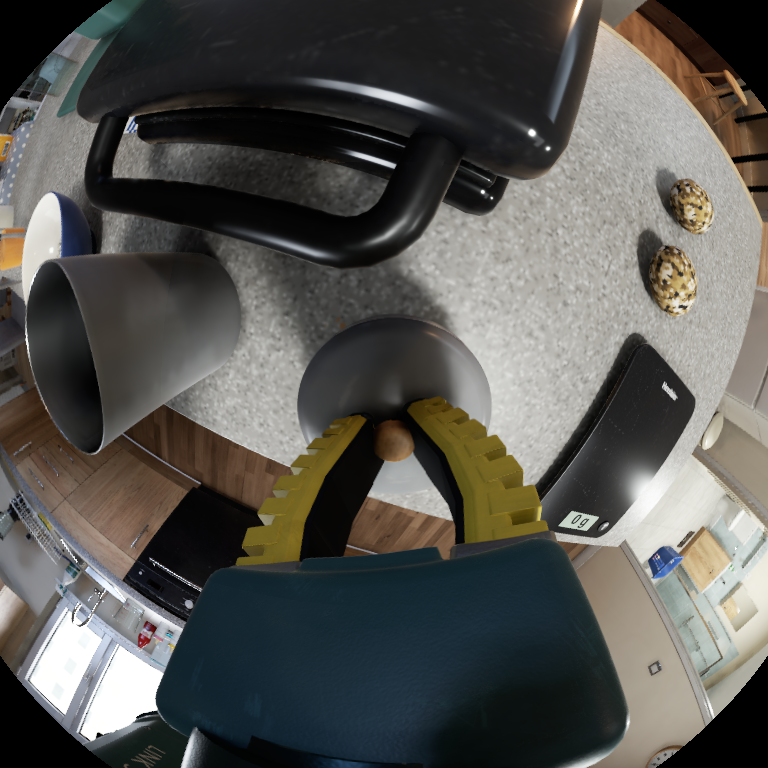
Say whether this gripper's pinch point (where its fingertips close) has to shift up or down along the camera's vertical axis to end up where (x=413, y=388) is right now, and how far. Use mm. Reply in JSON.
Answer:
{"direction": "up", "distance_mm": 23}

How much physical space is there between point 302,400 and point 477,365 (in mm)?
94

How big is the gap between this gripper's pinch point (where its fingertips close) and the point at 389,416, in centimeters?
1.0

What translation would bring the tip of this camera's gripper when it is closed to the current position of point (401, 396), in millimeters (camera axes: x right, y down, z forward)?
(4, -19, 0)

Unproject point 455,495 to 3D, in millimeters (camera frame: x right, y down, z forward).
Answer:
(20, 31, 73)

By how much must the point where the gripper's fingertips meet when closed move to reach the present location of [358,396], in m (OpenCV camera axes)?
(-0.017, -0.019, 0.002)

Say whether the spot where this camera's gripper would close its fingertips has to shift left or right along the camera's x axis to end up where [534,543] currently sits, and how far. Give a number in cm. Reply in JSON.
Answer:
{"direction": "right", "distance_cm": 2.2}

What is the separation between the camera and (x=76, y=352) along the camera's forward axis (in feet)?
0.38

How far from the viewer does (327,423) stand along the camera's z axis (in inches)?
5.84

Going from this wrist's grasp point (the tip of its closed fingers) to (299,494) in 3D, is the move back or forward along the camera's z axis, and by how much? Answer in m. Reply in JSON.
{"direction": "back", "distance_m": 0.051}

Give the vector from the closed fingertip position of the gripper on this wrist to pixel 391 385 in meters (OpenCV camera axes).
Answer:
(-0.001, -0.024, -0.001)

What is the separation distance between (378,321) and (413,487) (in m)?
0.10

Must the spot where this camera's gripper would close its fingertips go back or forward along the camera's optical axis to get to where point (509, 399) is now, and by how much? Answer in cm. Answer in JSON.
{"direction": "forward", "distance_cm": 7.6}

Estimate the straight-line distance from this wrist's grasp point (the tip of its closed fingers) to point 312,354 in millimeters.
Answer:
102

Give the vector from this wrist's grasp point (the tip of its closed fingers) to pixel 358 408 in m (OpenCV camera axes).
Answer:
(-0.018, -0.013, 0.004)

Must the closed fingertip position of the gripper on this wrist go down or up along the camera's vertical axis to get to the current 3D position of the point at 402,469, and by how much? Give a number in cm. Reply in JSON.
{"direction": "down", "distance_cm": 2.3}

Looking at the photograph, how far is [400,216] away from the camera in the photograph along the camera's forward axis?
86mm

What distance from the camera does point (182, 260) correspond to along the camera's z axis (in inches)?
5.52

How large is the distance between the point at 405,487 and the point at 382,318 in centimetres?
9.9

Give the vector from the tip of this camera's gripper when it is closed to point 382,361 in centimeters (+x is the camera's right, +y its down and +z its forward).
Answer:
(-0.5, -3.6, -0.3)
